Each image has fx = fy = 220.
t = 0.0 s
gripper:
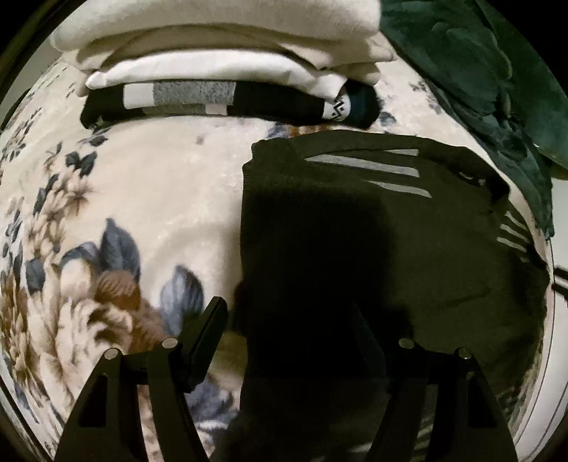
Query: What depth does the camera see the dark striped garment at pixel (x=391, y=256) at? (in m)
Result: ~0.13 metres.
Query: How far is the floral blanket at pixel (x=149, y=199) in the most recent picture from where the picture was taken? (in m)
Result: ~0.13 metres.
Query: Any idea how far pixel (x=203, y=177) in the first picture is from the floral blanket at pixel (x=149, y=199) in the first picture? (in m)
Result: ~0.04 metres.
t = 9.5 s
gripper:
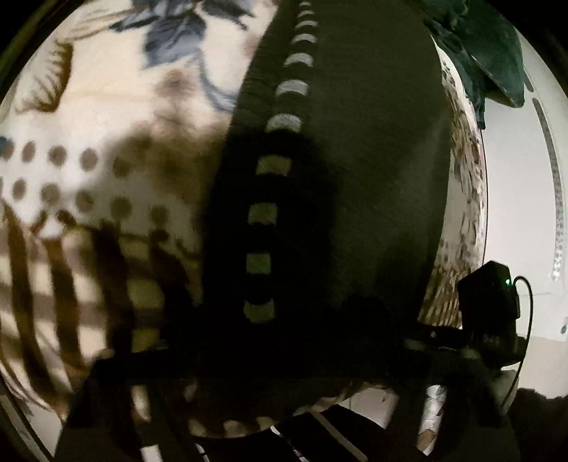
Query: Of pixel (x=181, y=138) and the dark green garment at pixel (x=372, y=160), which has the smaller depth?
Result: Pixel (x=181, y=138).
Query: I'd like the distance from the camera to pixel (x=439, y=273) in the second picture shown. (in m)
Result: ~0.20 metres.
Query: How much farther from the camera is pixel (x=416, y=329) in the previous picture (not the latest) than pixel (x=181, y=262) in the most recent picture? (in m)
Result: 0.05 metres.
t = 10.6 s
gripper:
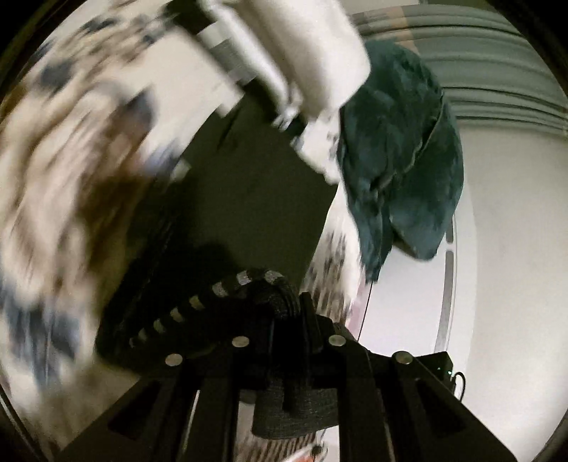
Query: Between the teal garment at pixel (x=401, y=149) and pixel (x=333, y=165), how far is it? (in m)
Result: ~0.24 metres.
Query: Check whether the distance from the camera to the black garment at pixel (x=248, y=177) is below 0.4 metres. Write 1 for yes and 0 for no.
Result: 1
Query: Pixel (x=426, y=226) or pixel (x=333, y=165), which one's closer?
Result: Pixel (x=333, y=165).
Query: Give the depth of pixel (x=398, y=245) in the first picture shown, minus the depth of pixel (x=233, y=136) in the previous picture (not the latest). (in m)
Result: 0.05 metres.
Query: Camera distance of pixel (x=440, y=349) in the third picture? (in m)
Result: ~0.58 metres.
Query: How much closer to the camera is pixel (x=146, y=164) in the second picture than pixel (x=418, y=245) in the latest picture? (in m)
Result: 0.64 metres.
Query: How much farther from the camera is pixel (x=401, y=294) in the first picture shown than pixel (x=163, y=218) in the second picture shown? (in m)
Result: 0.06 metres.
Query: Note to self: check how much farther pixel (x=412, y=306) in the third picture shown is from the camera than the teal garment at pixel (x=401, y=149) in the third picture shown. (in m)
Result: ~0.18 metres.
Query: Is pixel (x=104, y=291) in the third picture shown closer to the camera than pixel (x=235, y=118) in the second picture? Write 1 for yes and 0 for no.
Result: 0
